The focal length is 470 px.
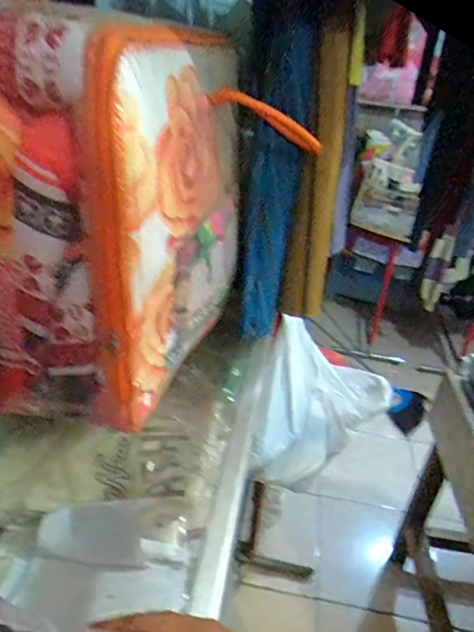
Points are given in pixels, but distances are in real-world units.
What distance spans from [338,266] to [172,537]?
2.291 metres

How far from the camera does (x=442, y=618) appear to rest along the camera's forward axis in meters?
1.462

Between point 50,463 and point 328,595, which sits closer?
point 50,463

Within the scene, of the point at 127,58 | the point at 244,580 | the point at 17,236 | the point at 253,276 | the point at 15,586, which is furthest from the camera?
the point at 244,580

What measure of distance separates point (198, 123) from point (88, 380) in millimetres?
325

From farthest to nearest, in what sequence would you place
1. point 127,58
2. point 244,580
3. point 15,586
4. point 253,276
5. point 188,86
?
point 244,580 > point 253,276 > point 15,586 > point 188,86 > point 127,58

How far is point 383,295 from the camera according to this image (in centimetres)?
281.2

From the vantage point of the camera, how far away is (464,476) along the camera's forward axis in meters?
1.094

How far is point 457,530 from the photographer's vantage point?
157.3cm

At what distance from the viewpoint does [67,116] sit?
0.411 meters

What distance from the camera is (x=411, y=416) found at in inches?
92.96

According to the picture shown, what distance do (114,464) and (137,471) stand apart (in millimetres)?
36

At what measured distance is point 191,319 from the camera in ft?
2.032

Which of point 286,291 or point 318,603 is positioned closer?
point 286,291

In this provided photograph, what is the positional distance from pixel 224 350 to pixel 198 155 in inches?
15.24

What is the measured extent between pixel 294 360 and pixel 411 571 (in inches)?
41.91

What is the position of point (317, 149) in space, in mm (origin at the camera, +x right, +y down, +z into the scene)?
(110, -229, 645)

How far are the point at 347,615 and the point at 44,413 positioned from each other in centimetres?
137.7

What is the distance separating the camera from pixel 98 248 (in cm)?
46.4

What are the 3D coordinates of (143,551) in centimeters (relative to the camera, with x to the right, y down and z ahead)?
(-12.6, 31.9, 63.7)

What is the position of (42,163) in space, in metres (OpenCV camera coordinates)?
(-0.180, -0.141, 0.435)

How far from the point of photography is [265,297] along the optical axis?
79.2 centimetres

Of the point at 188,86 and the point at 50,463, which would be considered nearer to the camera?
the point at 188,86
